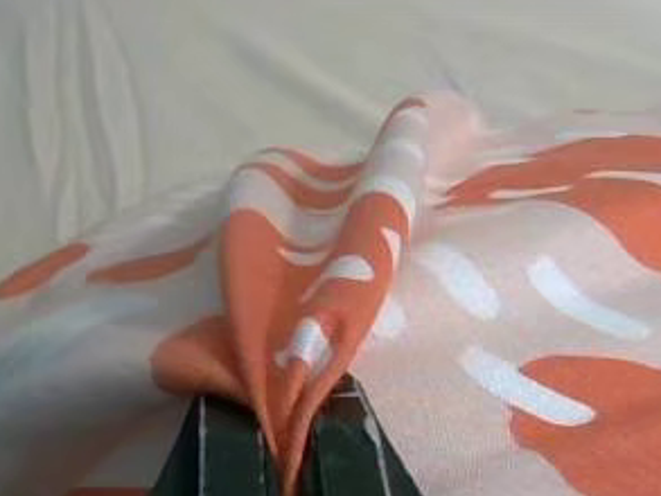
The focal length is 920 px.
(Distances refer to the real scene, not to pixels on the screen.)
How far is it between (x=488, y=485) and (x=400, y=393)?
1.5 centimetres

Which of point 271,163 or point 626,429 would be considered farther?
point 271,163

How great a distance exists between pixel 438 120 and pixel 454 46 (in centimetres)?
54.9

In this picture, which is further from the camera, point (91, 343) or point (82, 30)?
point (82, 30)

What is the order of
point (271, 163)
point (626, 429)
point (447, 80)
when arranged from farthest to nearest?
1. point (447, 80)
2. point (271, 163)
3. point (626, 429)

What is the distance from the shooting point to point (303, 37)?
0.708m

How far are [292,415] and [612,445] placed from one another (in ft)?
0.157

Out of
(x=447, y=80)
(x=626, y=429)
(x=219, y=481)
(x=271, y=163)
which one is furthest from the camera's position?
(x=447, y=80)

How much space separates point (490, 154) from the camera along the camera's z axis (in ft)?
0.630

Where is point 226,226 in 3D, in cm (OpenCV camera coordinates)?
(-1.5, -0.3, 13.3)

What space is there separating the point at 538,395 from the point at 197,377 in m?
0.050

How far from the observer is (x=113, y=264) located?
149mm

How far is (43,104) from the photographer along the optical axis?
0.616 metres

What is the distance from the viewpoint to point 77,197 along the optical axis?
1.837ft

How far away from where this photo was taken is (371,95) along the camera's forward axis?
65.9 centimetres

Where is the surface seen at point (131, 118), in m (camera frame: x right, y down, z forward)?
(-0.134, -0.087, 0.616)

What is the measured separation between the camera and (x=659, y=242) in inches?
6.25

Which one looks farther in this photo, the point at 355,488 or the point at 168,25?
the point at 168,25

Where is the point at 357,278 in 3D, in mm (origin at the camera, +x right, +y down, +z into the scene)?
(3, 4, 118)

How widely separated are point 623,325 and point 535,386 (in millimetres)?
23

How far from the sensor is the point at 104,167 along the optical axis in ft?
1.902

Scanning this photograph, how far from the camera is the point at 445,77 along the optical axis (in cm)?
68.6

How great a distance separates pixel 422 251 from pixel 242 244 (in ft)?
0.096
